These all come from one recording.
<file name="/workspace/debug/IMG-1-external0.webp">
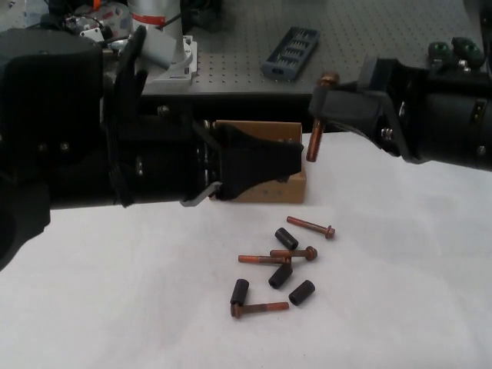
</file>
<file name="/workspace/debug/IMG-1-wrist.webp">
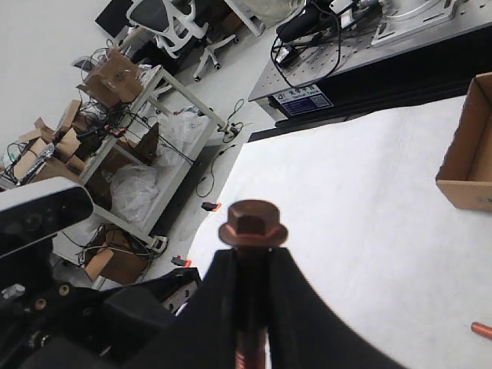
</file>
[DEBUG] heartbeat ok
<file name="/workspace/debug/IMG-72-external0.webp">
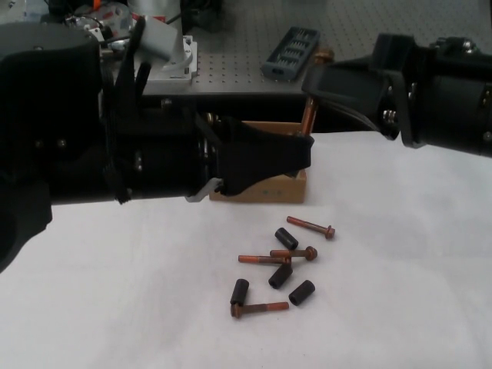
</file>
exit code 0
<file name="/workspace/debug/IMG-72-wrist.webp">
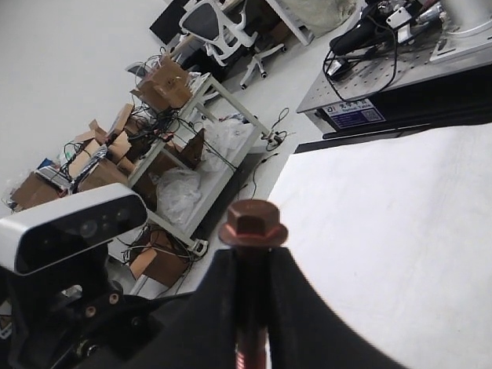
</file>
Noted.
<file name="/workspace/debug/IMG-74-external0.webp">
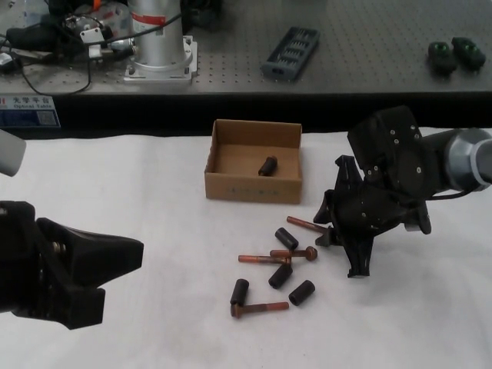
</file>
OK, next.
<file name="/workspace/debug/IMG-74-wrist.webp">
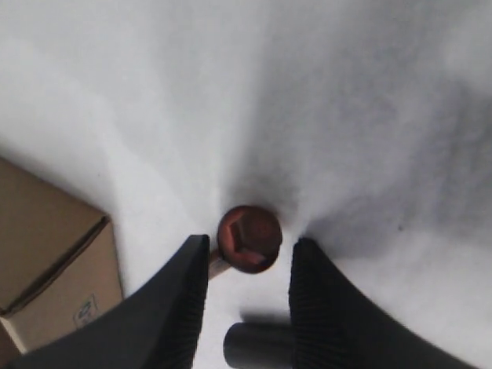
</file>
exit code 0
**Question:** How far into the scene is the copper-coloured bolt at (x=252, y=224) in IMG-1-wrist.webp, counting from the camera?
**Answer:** 11.0 cm

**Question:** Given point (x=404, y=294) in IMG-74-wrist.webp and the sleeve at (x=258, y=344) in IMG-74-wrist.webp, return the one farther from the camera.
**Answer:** The sleeve at (x=258, y=344) in IMG-74-wrist.webp

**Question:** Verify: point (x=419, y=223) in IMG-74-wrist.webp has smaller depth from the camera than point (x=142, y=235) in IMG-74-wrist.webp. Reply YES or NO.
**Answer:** YES

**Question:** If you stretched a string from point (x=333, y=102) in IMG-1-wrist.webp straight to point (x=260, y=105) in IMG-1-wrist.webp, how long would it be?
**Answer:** 17.6 cm

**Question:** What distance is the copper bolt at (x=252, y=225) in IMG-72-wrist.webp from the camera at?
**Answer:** 11.3 cm

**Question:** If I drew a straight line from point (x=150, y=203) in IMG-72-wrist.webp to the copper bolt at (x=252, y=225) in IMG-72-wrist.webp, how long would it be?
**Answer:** 248.2 cm

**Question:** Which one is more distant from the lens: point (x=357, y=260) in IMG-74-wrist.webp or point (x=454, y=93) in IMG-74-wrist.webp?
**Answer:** Point (x=357, y=260) in IMG-74-wrist.webp

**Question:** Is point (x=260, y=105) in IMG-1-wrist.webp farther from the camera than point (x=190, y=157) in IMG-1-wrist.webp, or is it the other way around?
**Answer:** Point (x=190, y=157) in IMG-1-wrist.webp

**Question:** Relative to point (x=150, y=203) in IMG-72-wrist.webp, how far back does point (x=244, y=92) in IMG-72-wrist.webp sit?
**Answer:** 120.3 cm

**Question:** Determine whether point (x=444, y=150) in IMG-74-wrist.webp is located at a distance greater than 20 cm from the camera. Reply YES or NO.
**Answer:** NO

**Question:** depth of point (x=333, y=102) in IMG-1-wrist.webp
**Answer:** 72.2 cm

